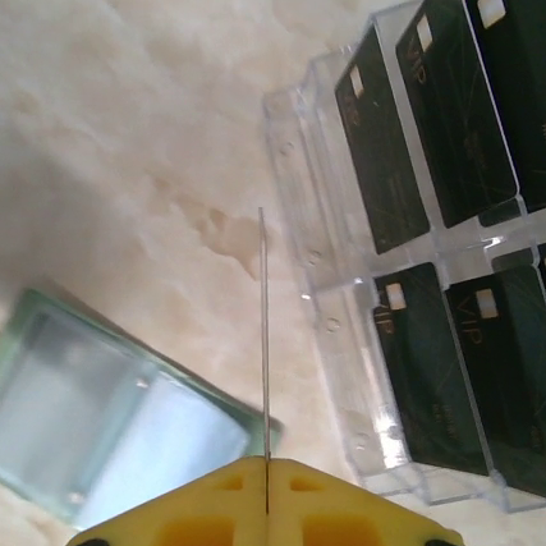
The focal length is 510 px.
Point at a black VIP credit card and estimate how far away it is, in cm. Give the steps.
Location: (377, 147)
Edges: (353, 57), (404, 242)
Span in the image = sqrt((404 - 353)^2 + (242 - 57)^2) = 192 px
Actual span ≈ 8.4 cm
Depth = focal length * actual span / span in the image = 510 * 8.4 / 192 = 22.3 cm
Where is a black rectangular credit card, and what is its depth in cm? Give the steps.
Location: (452, 104)
Edges: (414, 113), (489, 91)
Span in the image = sqrt((489 - 414)^2 + (113 - 91)^2) = 78 px
Actual span ≈ 3.0 cm
Depth = focal length * actual span / span in the image = 510 * 3.0 / 78 = 19.6 cm
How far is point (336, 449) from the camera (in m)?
0.26
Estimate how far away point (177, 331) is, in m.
0.27
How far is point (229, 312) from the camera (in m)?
0.27
